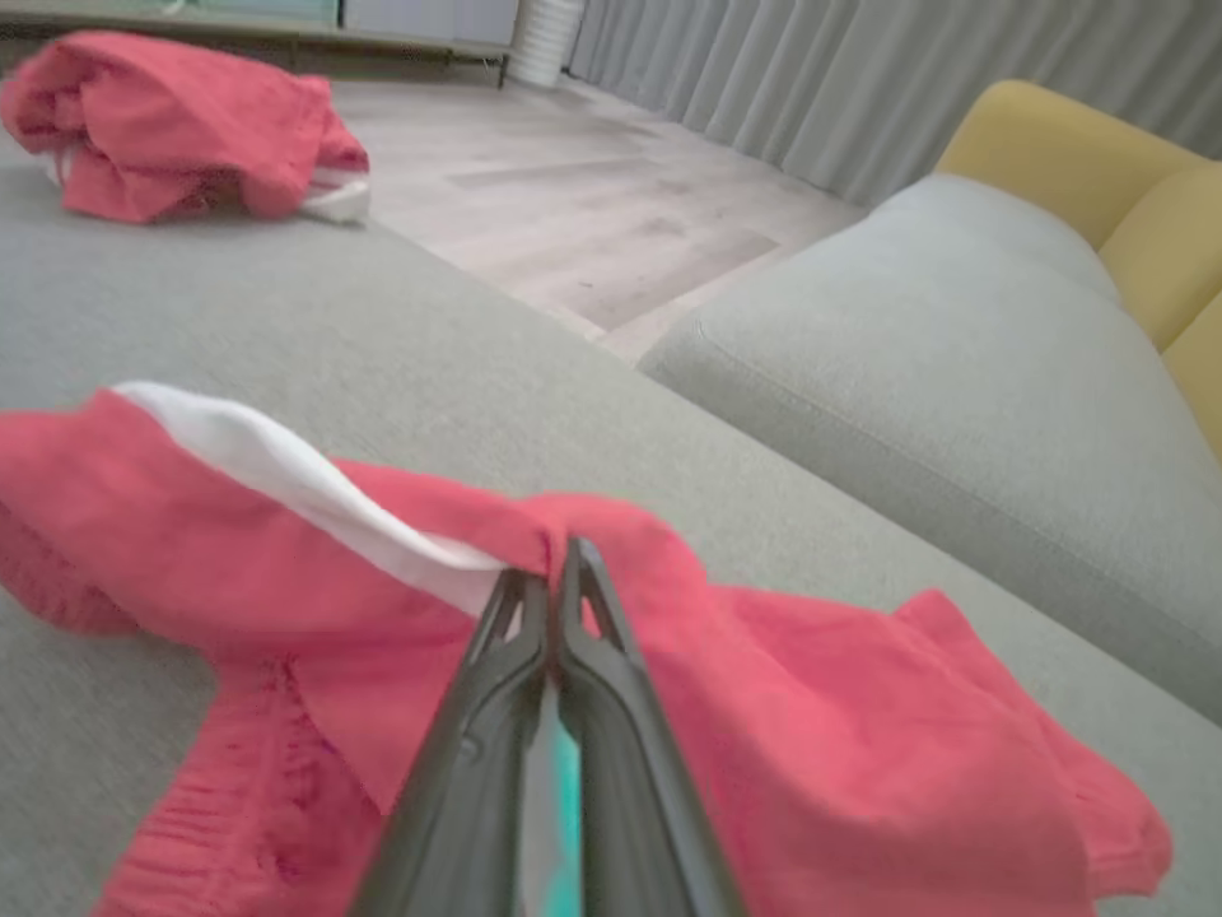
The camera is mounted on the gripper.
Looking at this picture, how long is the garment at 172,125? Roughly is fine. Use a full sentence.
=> Measured along its longest side, the garment at 172,125 is about 187 mm.
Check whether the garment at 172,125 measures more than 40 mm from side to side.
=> Yes
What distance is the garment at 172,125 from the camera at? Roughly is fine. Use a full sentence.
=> The range from the camera to the garment at 172,125 is 313 mm.
